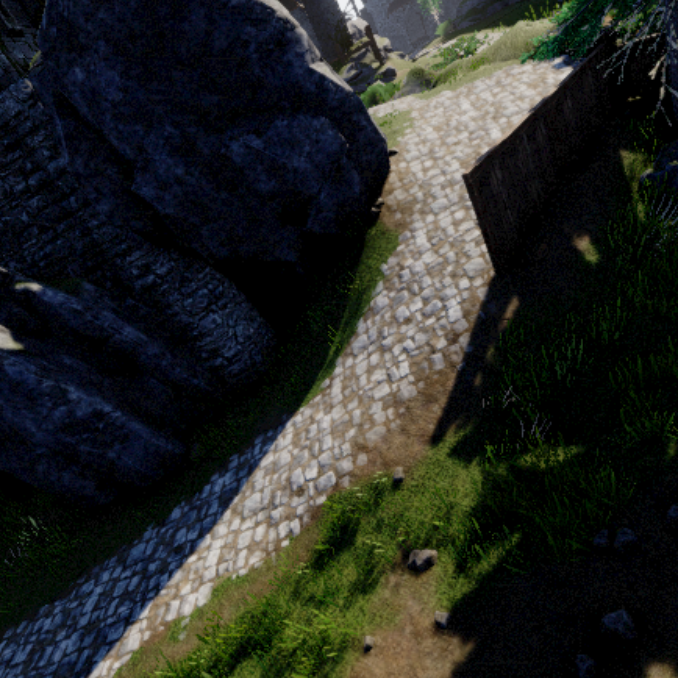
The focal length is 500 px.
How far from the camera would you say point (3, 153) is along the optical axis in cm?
1253

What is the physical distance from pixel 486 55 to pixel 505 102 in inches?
200

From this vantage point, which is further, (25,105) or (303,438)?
(25,105)

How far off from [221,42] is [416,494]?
9195mm

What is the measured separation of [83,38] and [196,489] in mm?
8649

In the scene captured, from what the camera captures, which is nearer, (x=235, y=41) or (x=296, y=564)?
(x=296, y=564)

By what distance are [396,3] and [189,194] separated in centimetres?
8087

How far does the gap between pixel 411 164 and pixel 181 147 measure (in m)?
6.18

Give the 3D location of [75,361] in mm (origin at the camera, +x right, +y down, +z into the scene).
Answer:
(-5859, 588, 11376)

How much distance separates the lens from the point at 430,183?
42.8 ft

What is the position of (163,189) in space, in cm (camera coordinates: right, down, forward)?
(-367, -303, 1109)

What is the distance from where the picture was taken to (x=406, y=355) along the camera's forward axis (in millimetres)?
9553

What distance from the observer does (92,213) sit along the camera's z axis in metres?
12.4

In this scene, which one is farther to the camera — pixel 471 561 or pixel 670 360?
pixel 670 360

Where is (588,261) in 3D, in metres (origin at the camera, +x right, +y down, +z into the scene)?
(4.61, -1.36, 9.31)

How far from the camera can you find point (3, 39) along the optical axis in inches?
503

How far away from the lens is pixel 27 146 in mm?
12414

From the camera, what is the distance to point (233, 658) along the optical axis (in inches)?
260

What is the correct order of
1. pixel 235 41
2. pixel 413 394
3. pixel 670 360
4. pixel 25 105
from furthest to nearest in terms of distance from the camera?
pixel 25 105
pixel 235 41
pixel 413 394
pixel 670 360

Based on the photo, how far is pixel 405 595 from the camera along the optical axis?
6167 mm

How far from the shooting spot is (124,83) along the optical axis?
9.95 m

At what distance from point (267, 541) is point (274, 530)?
21cm

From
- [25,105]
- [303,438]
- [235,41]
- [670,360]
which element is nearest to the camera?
[670,360]
